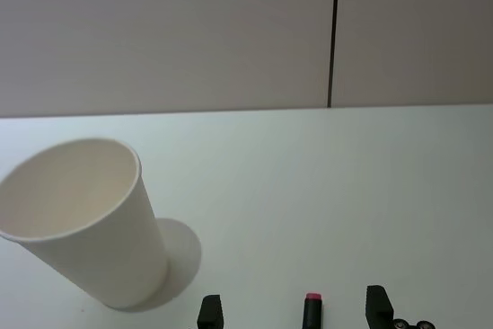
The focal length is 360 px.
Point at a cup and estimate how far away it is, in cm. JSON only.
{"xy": [90, 225], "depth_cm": 21.1}
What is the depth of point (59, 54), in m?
0.421
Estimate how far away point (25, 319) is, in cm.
30.9
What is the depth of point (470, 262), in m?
0.341
